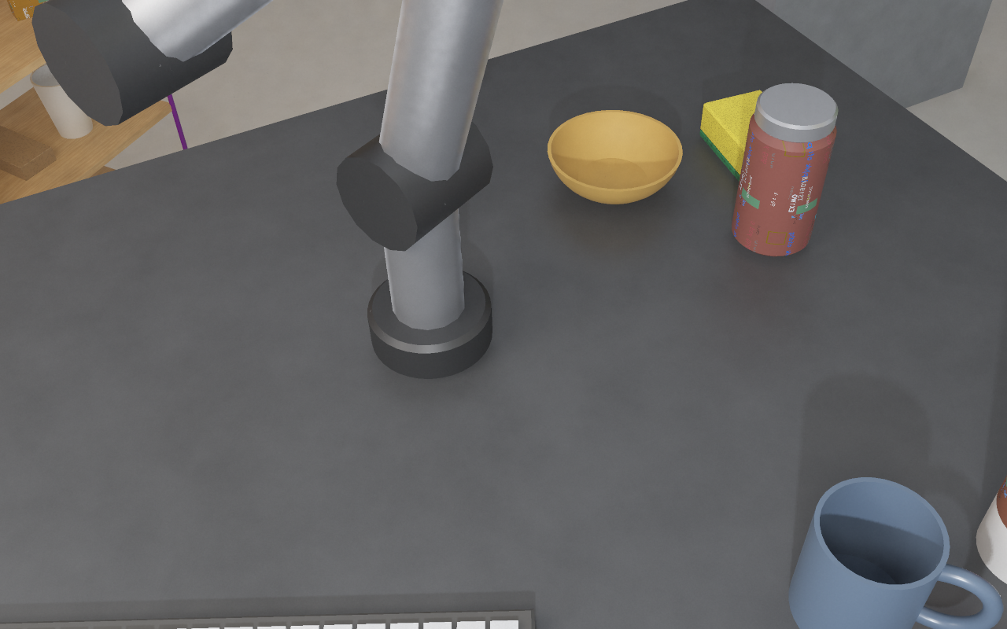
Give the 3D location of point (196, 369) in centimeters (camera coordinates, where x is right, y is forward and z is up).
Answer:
(-22.4, 75.8, -4.0)

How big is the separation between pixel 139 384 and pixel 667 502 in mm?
382

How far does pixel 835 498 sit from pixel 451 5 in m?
0.34

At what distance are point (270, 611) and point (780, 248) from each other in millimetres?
464

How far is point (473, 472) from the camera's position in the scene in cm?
68.7

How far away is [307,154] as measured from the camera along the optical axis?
3.070 ft

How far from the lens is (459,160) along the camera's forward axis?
25.04 inches

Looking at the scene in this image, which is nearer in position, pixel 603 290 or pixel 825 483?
pixel 825 483

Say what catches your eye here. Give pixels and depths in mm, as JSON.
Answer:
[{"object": "jar", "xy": [784, 168], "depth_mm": 759}, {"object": "bowl", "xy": [614, 156], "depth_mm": 915}]

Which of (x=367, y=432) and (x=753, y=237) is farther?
(x=753, y=237)

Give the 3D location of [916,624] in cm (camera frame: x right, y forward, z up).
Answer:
(24.0, 60.5, -18.0)

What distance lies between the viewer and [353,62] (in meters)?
2.51

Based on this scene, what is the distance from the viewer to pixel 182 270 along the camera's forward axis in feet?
2.73

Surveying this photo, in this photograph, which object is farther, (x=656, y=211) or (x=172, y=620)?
(x=656, y=211)

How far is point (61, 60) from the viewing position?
0.54 meters

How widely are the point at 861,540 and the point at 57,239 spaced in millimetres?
661

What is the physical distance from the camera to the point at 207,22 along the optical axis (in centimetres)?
51.7

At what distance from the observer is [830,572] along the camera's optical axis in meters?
0.55
